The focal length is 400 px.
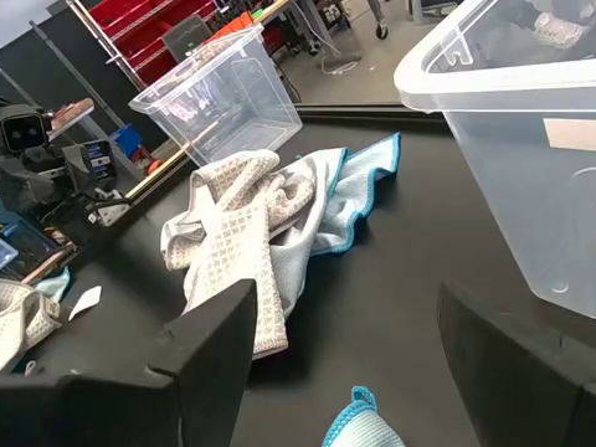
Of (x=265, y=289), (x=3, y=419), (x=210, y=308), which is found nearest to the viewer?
(x=3, y=419)

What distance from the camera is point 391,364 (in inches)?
9.27

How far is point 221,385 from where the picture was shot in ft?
0.25

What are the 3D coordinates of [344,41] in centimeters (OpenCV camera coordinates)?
(47.8, -185.8, 408.4)

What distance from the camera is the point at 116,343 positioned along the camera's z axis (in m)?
0.43

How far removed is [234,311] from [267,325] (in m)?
0.19

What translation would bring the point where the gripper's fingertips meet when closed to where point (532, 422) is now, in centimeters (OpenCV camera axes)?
(2.5, 1.5, -4.2)

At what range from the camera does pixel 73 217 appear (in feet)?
2.20

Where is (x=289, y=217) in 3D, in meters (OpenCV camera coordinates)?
(-0.007, -0.005, 0.369)

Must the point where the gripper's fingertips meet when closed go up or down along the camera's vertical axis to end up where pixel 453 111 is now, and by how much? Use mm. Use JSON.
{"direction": "up", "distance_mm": 61}

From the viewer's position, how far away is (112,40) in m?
3.47

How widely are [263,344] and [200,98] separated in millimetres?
360

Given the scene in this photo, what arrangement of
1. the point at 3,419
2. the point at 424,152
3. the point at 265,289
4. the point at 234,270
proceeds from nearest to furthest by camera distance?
the point at 3,419, the point at 265,289, the point at 234,270, the point at 424,152

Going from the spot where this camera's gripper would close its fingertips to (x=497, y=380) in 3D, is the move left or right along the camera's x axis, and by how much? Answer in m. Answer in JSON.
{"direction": "right", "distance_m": 0.024}

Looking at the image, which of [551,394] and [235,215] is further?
[235,215]

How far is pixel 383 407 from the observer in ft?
0.72

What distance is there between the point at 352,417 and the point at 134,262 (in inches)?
17.67

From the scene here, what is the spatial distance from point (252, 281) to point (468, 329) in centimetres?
5.3

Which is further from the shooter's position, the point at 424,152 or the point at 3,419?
the point at 424,152

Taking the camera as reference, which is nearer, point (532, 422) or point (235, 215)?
point (532, 422)

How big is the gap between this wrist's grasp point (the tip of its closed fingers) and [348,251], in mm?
230

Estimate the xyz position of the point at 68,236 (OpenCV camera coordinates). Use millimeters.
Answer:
(-375, 22, 670)

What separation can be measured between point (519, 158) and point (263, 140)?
1.536ft

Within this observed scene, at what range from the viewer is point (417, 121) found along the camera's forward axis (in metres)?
0.44

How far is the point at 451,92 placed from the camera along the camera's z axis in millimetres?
130

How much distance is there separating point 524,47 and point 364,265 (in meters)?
0.18

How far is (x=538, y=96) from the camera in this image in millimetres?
109
